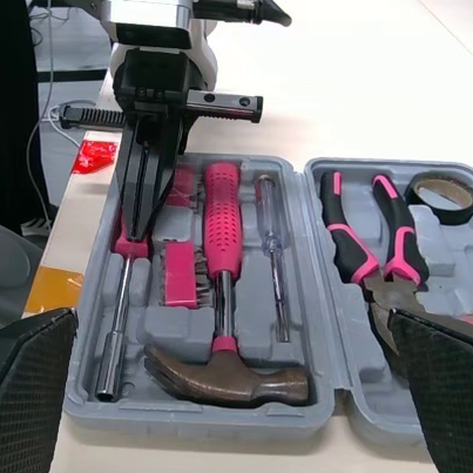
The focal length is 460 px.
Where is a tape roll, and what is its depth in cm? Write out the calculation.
Position in the image: (440, 184)
Opposite edges: (413, 179), (472, 214)
Span in the image = sqrt((472 - 413)^2 + (214 - 179)^2) = 69 px
Real span: about 4.3 cm
Distance = focal length * real span / span in the image = 460 * 4.3 / 69 = 28.7 cm
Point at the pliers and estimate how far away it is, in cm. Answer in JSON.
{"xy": [390, 290], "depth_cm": 23.6}
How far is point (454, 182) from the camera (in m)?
0.30
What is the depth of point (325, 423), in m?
0.19
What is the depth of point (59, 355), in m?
0.09
